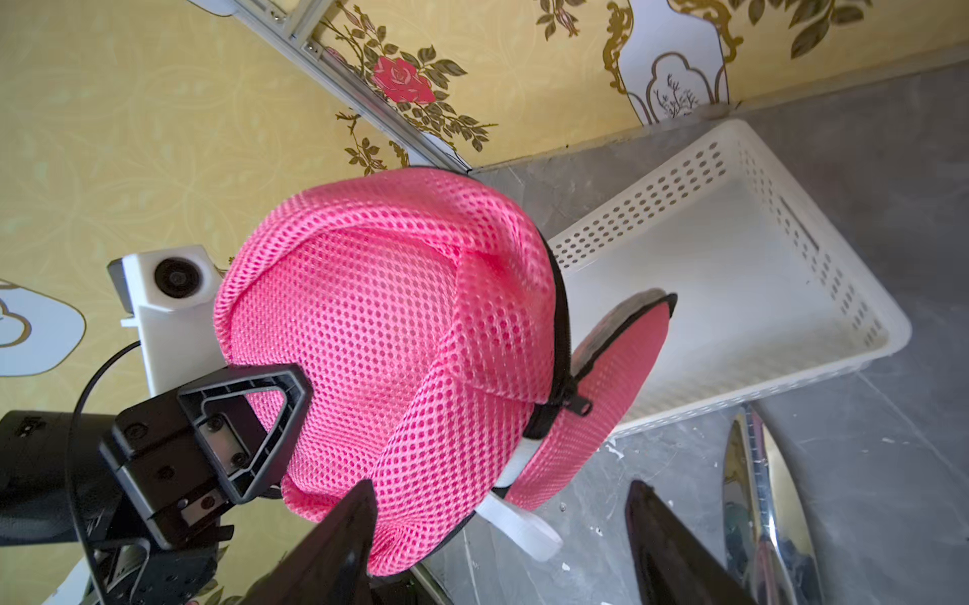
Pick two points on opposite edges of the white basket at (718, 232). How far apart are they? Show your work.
Actual size ≈ 25.5 cm
Edge pixels: (631, 186), (771, 393)
Apparent size = √((771 − 631)² + (393 − 186)²) = 250 px
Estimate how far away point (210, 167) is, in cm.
56.3
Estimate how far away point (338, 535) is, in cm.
7.5
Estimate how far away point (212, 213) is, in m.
0.57
